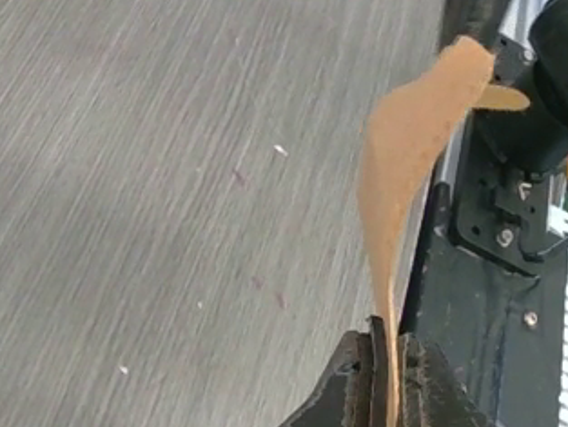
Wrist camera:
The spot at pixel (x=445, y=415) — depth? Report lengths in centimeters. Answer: About 9.5 centimeters
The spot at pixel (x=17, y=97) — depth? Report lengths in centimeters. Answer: About 40.4 centimeters
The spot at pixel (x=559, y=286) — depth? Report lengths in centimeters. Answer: About 49.8 centimeters
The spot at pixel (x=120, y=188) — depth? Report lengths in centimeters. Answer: About 40.3 centimeters
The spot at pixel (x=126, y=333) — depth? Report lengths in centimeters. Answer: About 36.9 centimeters
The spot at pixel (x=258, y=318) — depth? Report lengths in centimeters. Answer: About 39.9 centimeters
